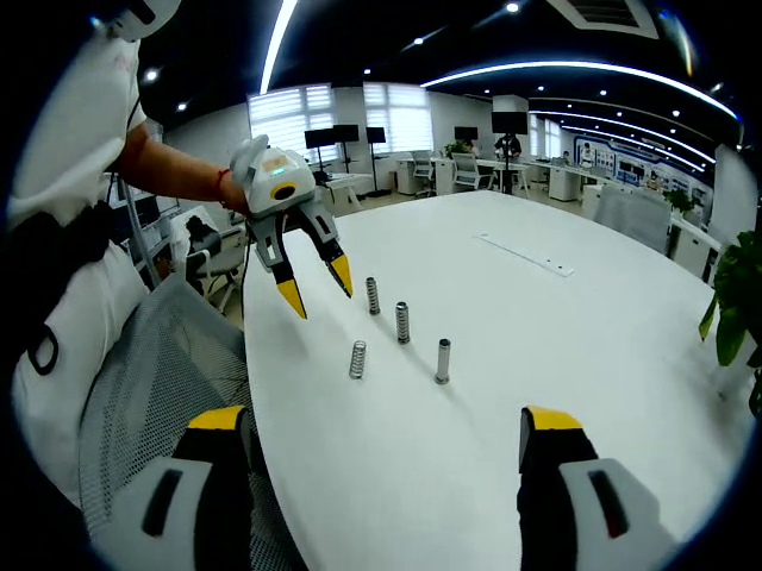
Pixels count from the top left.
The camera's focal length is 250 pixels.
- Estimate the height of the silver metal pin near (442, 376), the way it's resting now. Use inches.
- 2.3 inches
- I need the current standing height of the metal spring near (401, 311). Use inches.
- 2.2 inches
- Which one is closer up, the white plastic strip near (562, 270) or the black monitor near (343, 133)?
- the white plastic strip
